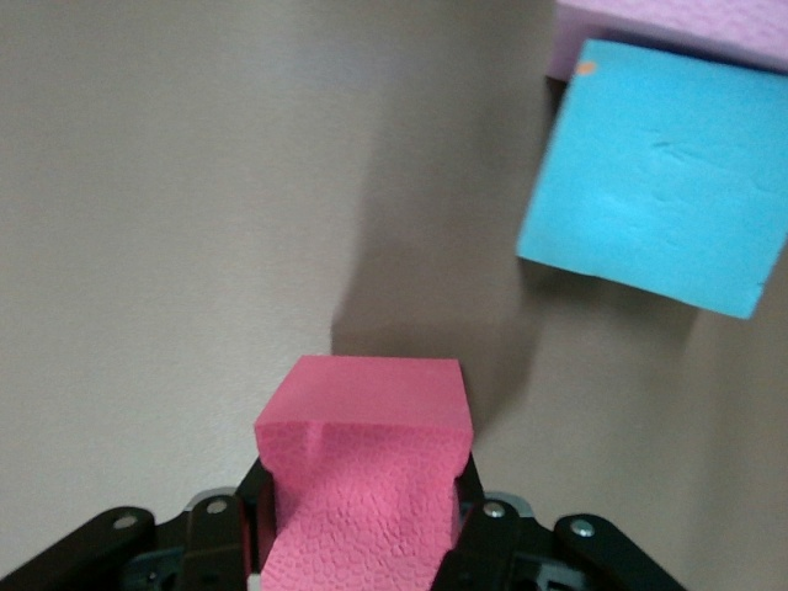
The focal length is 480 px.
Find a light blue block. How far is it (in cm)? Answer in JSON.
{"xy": [660, 193], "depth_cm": 12.2}
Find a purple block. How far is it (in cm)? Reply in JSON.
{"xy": [734, 31], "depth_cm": 10.9}
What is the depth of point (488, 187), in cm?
18.1
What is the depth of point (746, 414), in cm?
19.0
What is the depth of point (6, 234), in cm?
20.1
